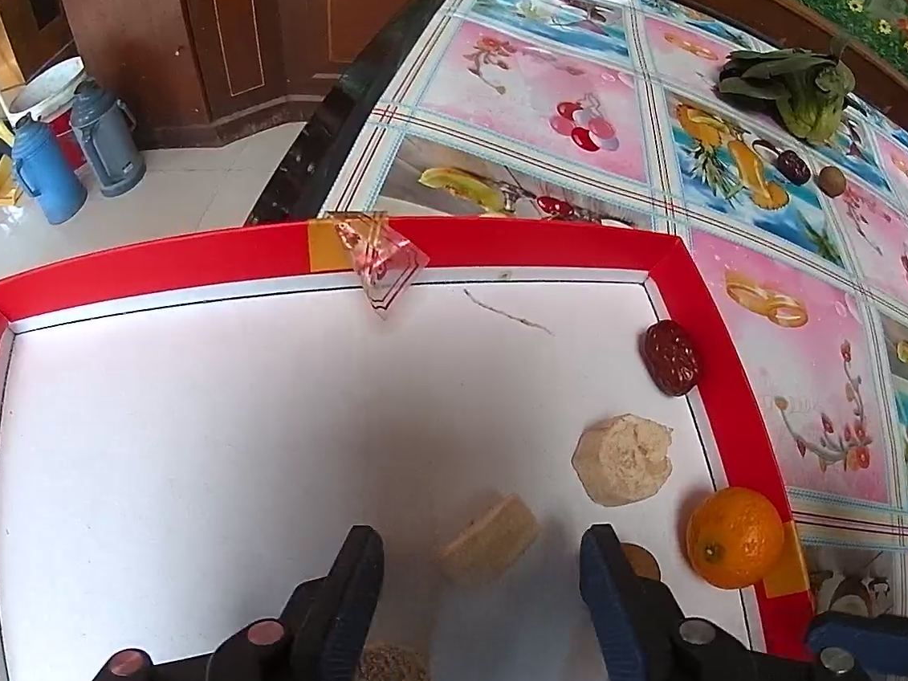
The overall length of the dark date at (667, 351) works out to 2.7 centimetres.
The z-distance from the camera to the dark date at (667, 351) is 16.6 centimetres.
